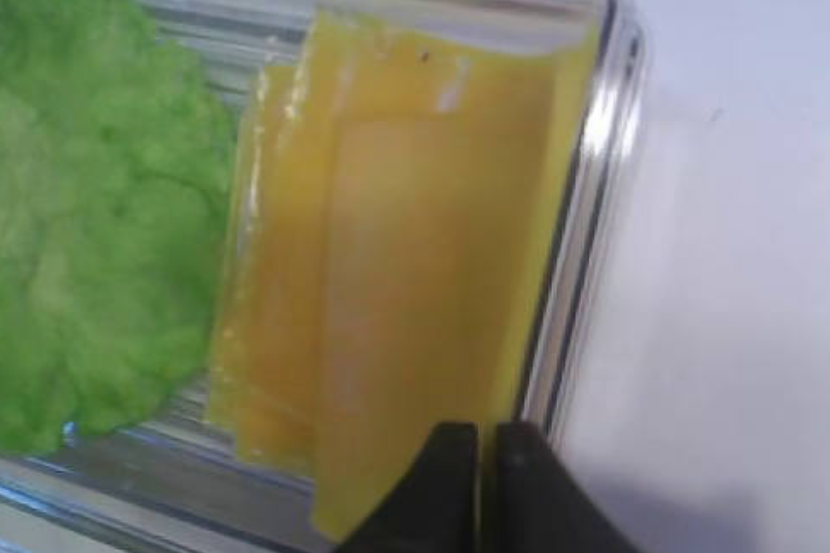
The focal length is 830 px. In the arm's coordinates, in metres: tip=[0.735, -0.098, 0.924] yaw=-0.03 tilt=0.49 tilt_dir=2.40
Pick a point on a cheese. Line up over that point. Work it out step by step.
Cheese: at (415, 236)
Going straight down, the gripper lands at: (610, 398)
Offset right in the picture: about -0.028 m
Offset up in the picture: about 0.037 m
Picture right, in the arm's axes = (cos(yaw), sin(yaw)) = (cos(-0.03), sin(-0.03)) = (1.000, -0.030)
Picture up, in the arm's axes = (-sin(yaw), cos(yaw)) = (0.030, 1.000)
Move = offset right * picture right + offset up * picture up = -0.028 * (1.000, -0.030) + 0.037 * (0.030, 1.000) = (-0.027, 0.038) m
Target = tip + move = (0.735, -0.098) + (-0.027, 0.038) = (0.708, -0.060) m
Length of the move = sqrt((-0.027)^2 + 0.038^2) = 0.047 m
Lined up already (within 0.02 m)? 0.047 >= 0.02, so no
